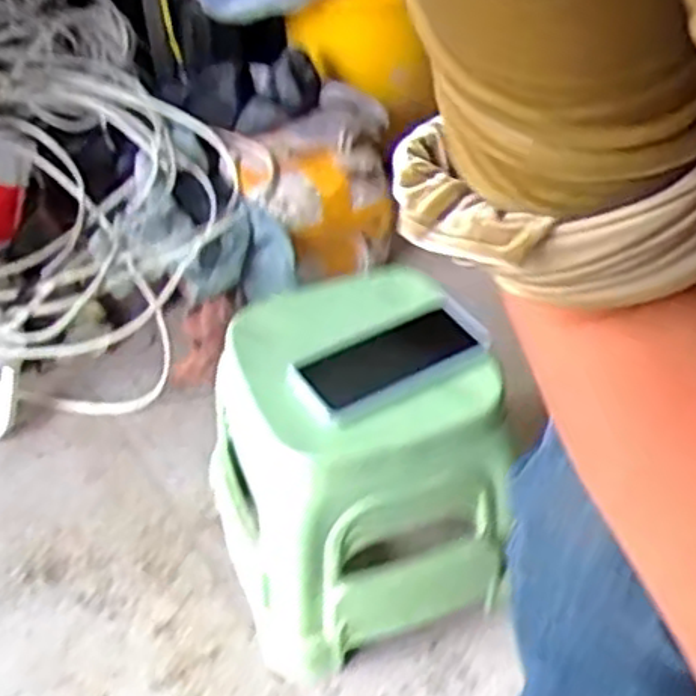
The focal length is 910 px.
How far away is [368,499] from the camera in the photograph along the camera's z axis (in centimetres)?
75.1

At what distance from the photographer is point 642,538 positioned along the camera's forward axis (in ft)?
1.255

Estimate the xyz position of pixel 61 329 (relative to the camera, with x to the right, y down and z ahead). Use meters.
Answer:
(-0.373, -0.025, 1.175)

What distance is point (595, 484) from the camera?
0.387 m

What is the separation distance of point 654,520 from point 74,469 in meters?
0.877

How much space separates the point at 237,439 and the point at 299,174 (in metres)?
0.457

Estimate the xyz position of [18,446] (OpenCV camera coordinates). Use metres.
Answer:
(-0.423, 0.127, 1.163)

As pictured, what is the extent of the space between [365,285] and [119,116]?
0.653 metres

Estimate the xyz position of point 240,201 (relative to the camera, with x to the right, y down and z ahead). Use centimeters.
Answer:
(-14.3, -19.5, 120.7)

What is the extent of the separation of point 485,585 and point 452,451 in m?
0.178

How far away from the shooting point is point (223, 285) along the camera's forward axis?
1182 millimetres

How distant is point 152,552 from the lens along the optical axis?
101.0 centimetres

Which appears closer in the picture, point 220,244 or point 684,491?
point 684,491

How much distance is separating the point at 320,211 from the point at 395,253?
11.7 centimetres

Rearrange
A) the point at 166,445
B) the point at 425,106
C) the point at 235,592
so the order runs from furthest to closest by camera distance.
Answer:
the point at 425,106 > the point at 166,445 > the point at 235,592

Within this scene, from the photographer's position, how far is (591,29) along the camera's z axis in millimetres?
256

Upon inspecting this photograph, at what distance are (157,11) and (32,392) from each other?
2.097 ft

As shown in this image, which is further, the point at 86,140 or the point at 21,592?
the point at 86,140

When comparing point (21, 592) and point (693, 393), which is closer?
point (693, 393)

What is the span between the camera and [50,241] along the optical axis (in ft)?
4.081

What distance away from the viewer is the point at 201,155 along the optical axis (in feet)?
4.135

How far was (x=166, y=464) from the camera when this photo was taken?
3.606 feet

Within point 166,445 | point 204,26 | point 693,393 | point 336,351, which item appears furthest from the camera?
point 204,26
